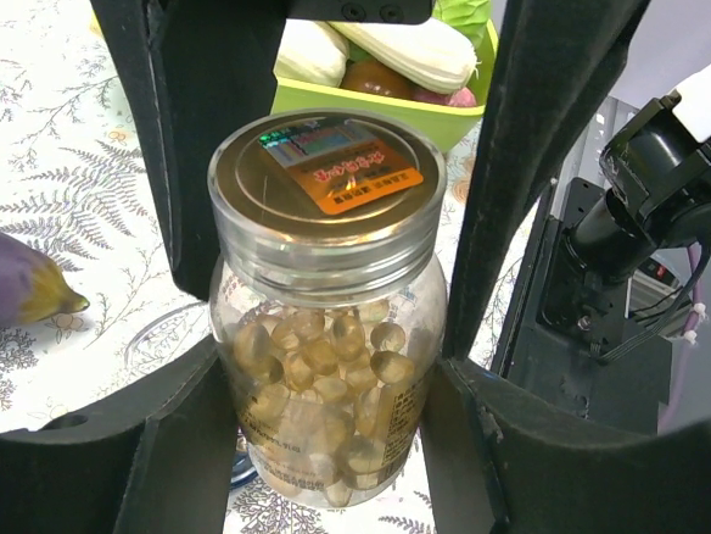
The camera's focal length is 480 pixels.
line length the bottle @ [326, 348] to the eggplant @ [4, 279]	257mm
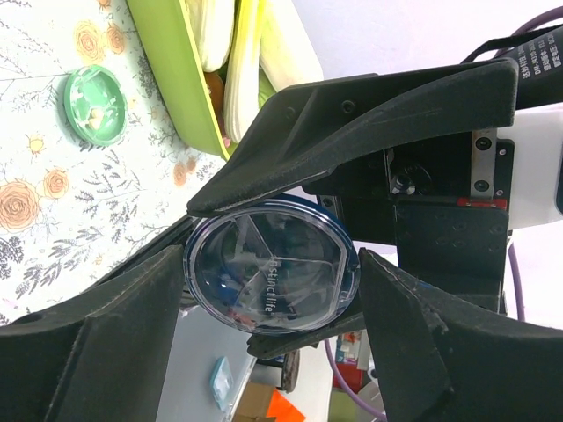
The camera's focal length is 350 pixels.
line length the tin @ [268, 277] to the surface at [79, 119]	264mm
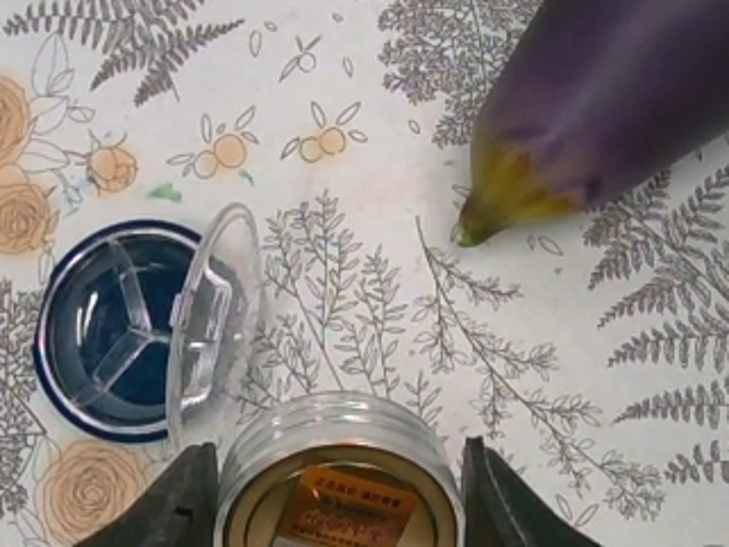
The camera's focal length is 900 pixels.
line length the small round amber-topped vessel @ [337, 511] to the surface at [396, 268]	172mm
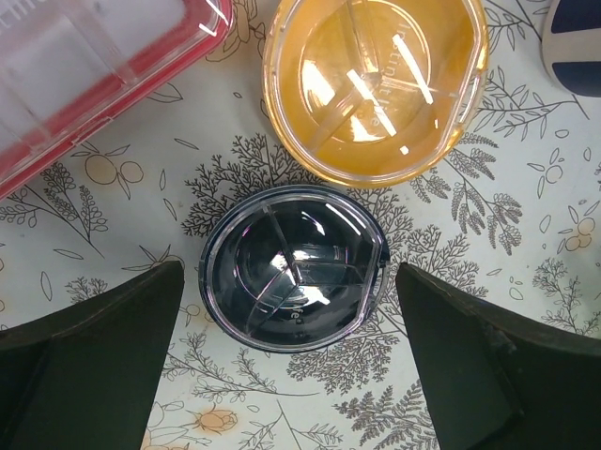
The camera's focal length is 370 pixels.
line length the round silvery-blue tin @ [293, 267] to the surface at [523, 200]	109mm
